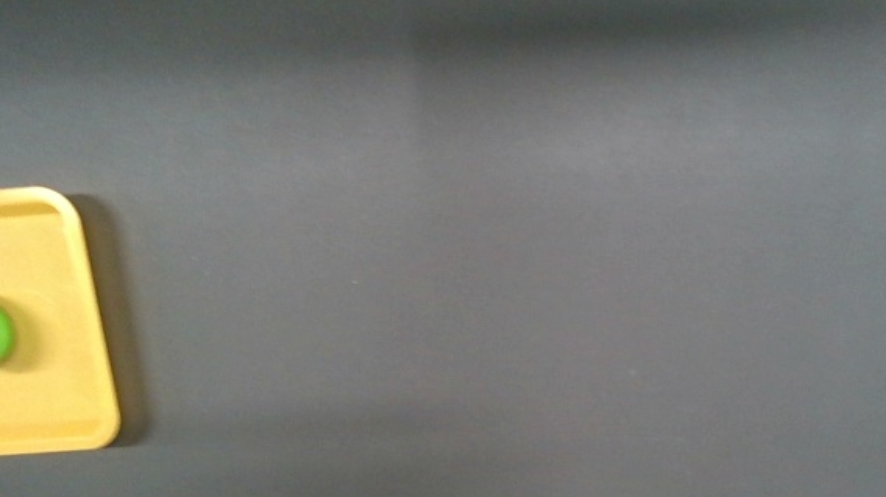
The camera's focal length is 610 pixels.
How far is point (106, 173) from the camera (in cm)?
58.7
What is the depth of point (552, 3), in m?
0.545
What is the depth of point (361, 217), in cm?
58.4
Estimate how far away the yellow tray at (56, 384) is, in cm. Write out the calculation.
Real size ≈ 25.8 cm
Edges: (60, 195), (60, 451)
Apparent size = 451 - 195 = 256 px
Depth = focal length · real size / apparent size = 610 · 25.8 / 256 = 61.5 cm
